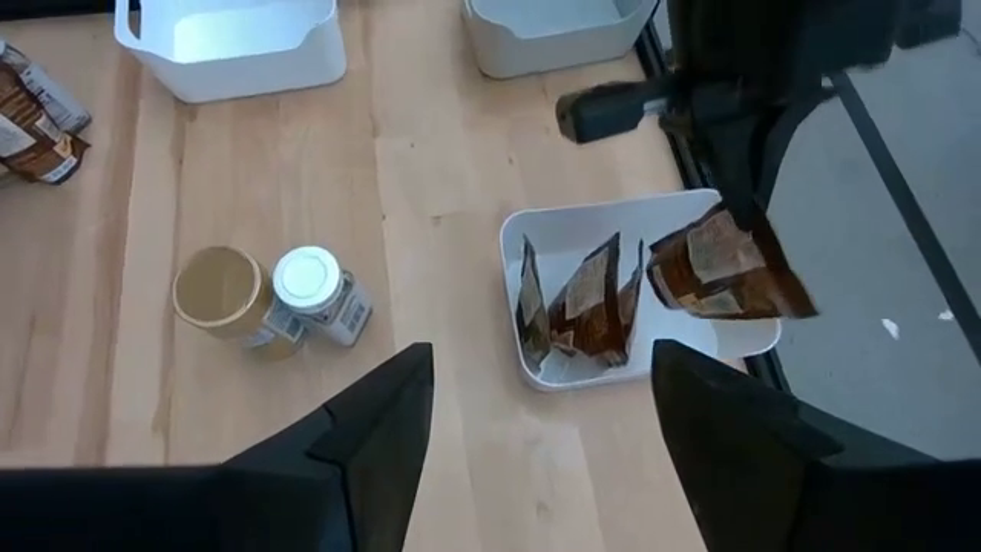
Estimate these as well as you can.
The arm's lateral step to align the jaws with the packet @ (721,275) is 4.9 inches right.
The forward distance from the fingertips along the approach axis to the packet @ (721,275) is 7.0 inches.
